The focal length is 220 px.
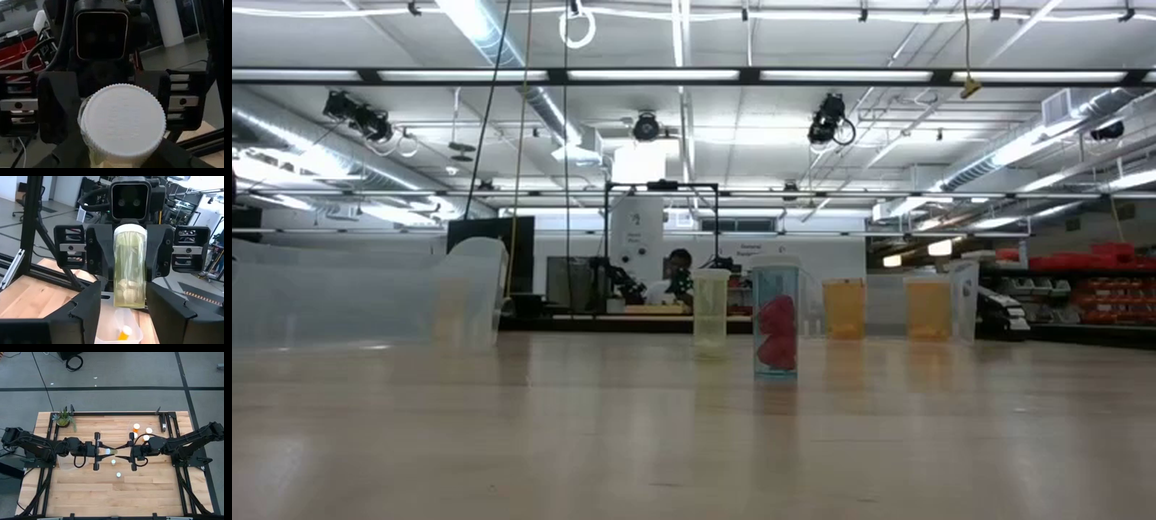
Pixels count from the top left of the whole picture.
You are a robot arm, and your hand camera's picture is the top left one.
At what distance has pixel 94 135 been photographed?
66 millimetres

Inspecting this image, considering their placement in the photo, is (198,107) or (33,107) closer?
(33,107)

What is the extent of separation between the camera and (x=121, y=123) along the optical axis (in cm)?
6.9

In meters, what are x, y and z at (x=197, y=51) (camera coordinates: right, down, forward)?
(1.925, -0.744, 5.226)

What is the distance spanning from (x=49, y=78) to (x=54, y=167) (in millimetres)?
104

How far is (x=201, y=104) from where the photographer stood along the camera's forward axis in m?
0.20

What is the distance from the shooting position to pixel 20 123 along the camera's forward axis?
18.7cm

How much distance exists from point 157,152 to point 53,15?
211 mm

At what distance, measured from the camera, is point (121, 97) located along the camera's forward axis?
0.07m

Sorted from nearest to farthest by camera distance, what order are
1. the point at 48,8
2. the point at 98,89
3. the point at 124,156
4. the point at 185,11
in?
the point at 124,156
the point at 98,89
the point at 48,8
the point at 185,11

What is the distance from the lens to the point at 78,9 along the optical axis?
0.600ft

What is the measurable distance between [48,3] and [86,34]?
89 mm

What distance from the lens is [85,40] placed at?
0.19 m

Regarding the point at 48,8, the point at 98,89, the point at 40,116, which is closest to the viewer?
the point at 40,116

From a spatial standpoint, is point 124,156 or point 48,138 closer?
point 124,156

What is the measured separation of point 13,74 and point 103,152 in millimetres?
135

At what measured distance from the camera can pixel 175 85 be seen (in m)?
0.20

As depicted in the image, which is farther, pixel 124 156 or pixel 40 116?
pixel 40 116

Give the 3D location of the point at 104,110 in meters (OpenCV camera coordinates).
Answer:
(-0.002, 0.008, 0.071)

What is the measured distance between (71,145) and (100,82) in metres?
0.11

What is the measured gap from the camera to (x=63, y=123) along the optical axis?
0.17 m

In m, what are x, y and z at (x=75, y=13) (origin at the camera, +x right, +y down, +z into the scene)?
(-0.030, -0.056, 0.181)
